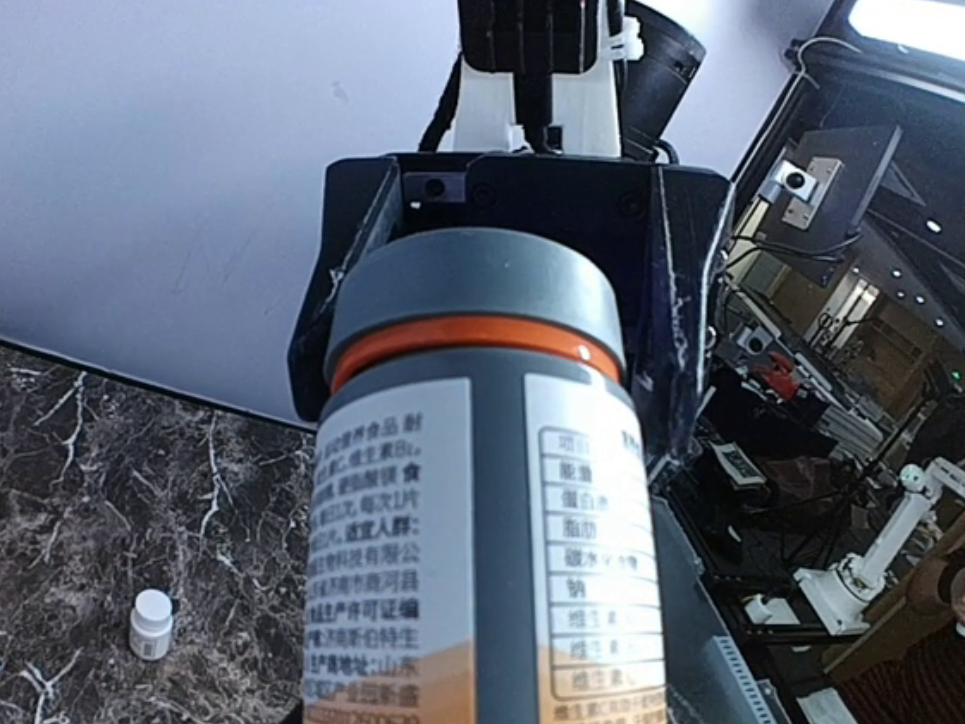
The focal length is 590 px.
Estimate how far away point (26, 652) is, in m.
0.329
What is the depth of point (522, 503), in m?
0.069
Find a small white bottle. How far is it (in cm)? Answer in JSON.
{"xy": [152, 614], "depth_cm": 36.7}
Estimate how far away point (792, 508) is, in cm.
314.1
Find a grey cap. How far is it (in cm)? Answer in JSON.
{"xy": [442, 272], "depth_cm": 8.1}
